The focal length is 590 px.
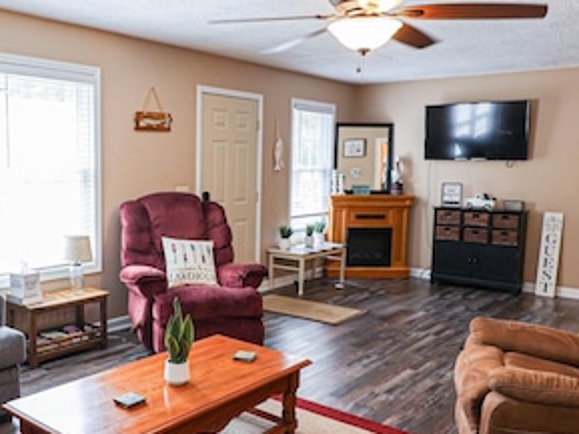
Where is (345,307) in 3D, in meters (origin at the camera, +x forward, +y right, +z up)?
(5.98, 0.51, -0.88)

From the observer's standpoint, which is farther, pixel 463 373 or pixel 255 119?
pixel 255 119

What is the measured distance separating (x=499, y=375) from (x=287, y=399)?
1045mm

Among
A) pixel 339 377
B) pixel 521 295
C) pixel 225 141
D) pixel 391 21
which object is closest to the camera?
pixel 391 21

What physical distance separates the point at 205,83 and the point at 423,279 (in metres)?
3.74

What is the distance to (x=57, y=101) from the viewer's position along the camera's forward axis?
4.25 metres

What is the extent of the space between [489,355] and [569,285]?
174 inches

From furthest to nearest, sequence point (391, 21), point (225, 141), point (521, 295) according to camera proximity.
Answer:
point (521, 295) > point (225, 141) > point (391, 21)

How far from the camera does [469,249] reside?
7.15 meters

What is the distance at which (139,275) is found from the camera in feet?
13.5

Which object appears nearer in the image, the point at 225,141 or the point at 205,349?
the point at 205,349

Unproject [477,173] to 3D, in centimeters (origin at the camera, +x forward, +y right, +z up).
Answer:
(743, 211, 51)

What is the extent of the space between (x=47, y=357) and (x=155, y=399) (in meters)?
1.80

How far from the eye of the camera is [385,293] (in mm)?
6766

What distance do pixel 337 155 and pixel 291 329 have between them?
10.8ft

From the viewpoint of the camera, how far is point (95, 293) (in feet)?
13.7

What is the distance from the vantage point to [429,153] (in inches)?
297

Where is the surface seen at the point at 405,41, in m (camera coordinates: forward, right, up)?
(3.32, 0.58, 0.93)

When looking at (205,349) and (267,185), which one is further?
(267,185)

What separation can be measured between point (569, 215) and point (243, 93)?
146 inches

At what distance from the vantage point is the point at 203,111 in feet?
18.3

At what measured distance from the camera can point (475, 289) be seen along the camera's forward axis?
283 inches

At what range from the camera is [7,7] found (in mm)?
3739
